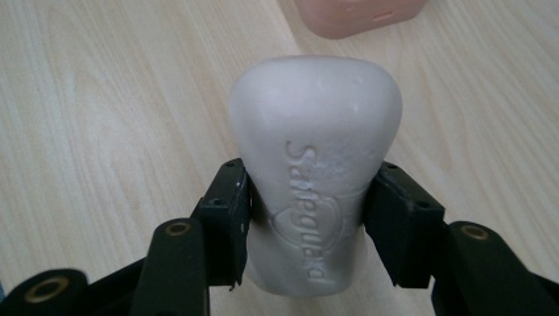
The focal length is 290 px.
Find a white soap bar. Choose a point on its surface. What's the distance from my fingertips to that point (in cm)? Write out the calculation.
Where the fingertips would meet: at (301, 179), depth ≈ 11.2 cm
White soap bar: at (315, 105), depth ≈ 6.7 cm
Ahead = object depth - fingertip depth = 6.7 - 11.2 = -4.5 cm
Right of the fingertips ≈ 0.0 cm
Down from the fingertips ≈ -2.1 cm
Distance = √(ahead² + right² + down²) = √((-4.5)² + 0.0² + (-2.1)²) = 5.0 cm
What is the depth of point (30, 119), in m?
0.15
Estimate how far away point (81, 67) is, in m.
0.16
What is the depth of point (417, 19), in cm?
18.5
